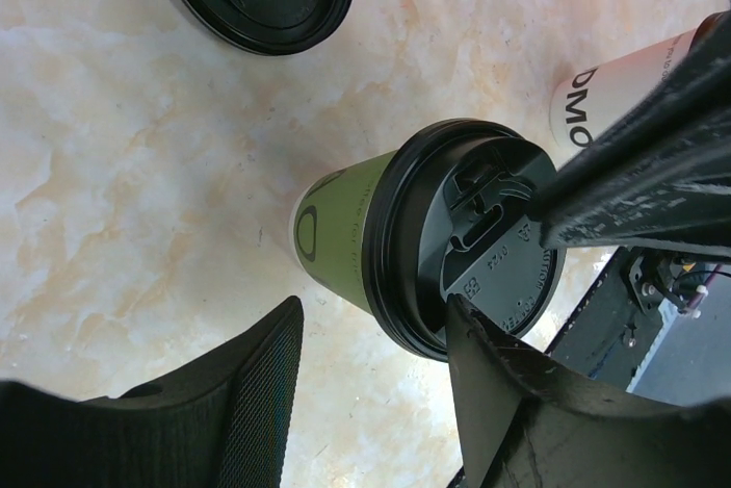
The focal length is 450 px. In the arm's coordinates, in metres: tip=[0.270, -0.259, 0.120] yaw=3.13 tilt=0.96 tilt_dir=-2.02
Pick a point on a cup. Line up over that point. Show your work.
Cup: pixel (336, 232)
Where the gripper would land: (373, 306)
Gap right in the picture ≈ 0.000 m
Gap up in the picture ≈ 0.025 m
Picture right, in the arm's axes = (cos(yaw), sin(yaw)) = (cos(3.13), sin(3.13)) = (-1.000, 0.012)
Picture up, in the arm's axes = (-sin(yaw), cos(yaw)) = (-0.012, -1.000)
Move = gap right × picture right + gap up × picture up = 0.000 × (-1.000, 0.012) + 0.025 × (-0.012, -1.000) = (0.000, -0.025) m
Goal = tip + move = (0.270, -0.259) + (0.000, -0.025) = (0.270, -0.284) m
Distance to move = √(0.000² + (-0.025)²) = 0.025 m
Lined up before the move (within 0.02 m)? 0.025 ≥ 0.02, so no
